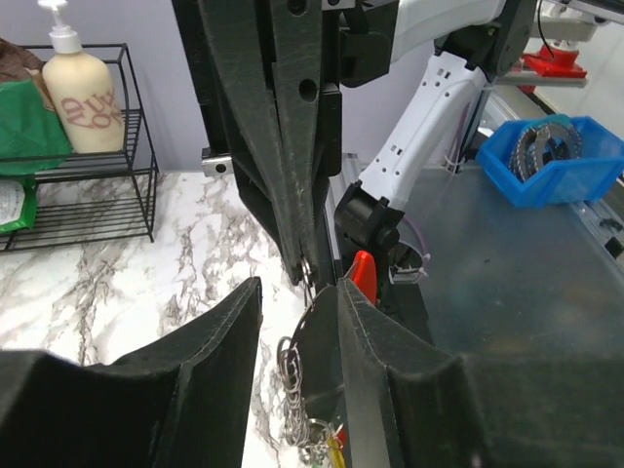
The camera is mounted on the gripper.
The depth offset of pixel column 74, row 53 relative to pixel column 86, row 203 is -19.9cm.
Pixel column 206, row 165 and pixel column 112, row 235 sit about 49.7cm from each other.
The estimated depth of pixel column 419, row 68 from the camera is 72.4cm.
